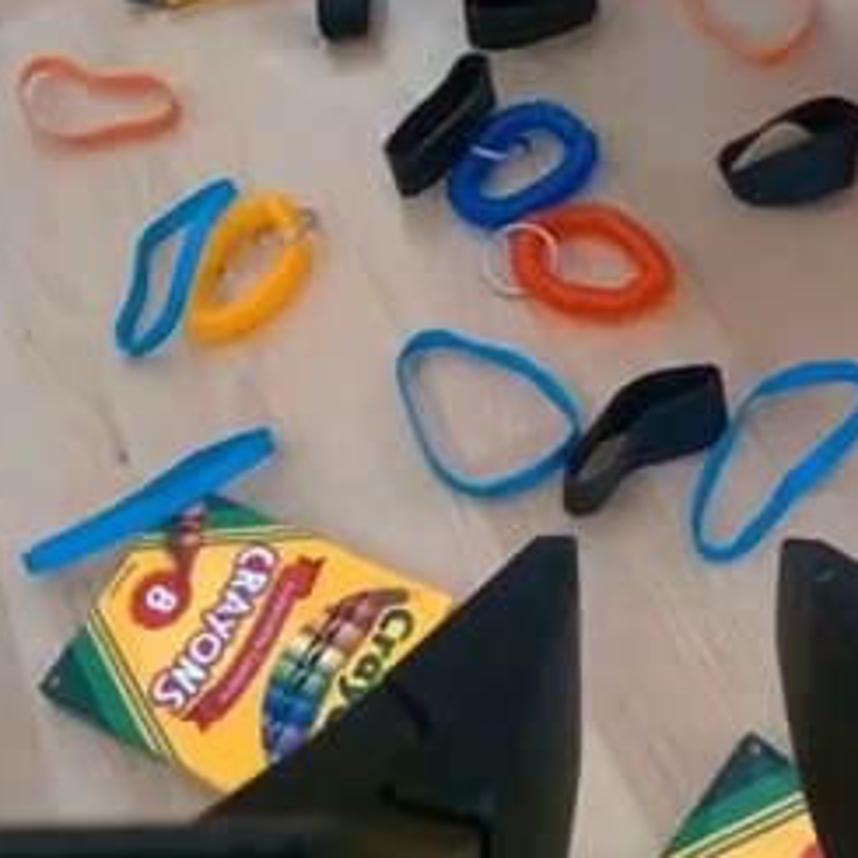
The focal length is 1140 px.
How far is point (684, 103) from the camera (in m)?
0.42
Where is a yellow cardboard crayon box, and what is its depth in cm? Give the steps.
Pixel: (253, 625)
Edges: (186, 767), (303, 532)
Apparent size = √((303 - 186)² + (767 - 532)²) = 263 px
Physical size ≈ 7.0 cm
Depth = focal length × physical size / apparent size = 1140 × 7.0 / 263 = 30.3 cm
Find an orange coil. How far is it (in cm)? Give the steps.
Pixel: (586, 222)
Edges: (513, 262), (670, 262)
Apparent size = 670 - 513 = 157 px
Physical size ≈ 5.3 cm
Depth = focal length × physical size / apparent size = 1140 × 5.3 / 157 = 38.5 cm
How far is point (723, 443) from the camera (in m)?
0.34
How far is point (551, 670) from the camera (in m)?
0.08
